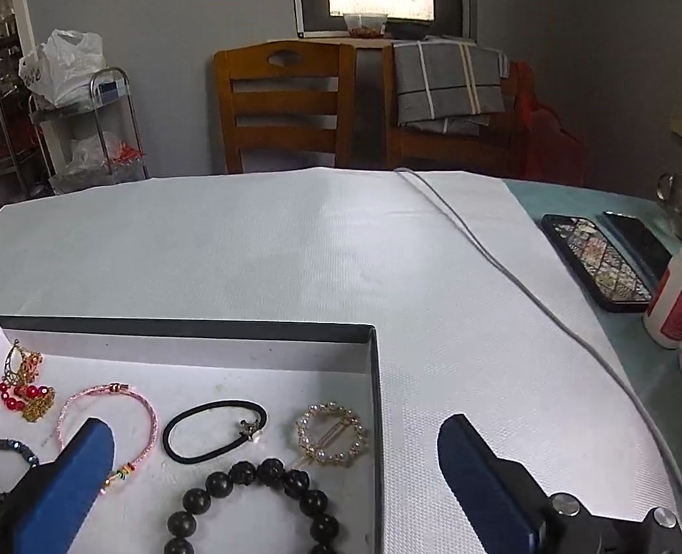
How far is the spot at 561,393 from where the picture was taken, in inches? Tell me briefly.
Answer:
Depth: 9.6 inches.
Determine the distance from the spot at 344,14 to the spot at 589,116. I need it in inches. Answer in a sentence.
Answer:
My estimate is 30.4 inches.
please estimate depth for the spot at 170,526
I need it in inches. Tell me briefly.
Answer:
Looks like 6.1 inches.
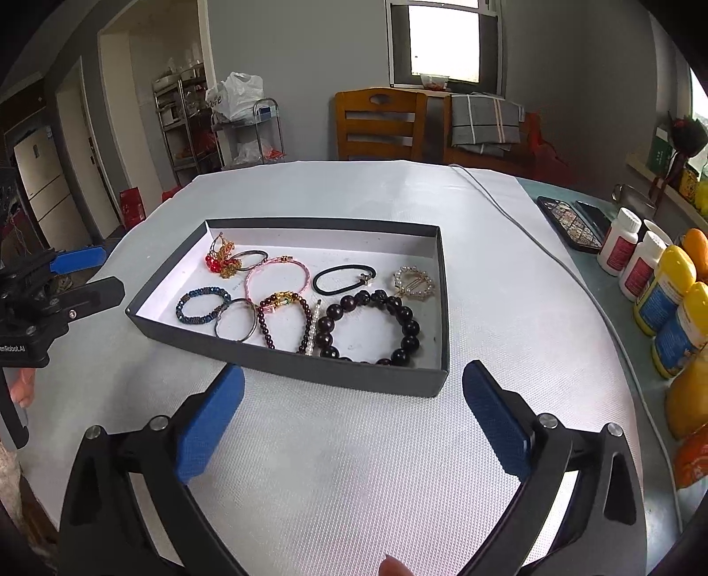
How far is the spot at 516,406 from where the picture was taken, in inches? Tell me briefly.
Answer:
Depth: 2.8 inches.
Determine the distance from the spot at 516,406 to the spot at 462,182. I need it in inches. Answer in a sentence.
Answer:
My estimate is 18.6 inches.
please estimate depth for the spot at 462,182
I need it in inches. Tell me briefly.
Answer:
Looks like 17.6 inches.
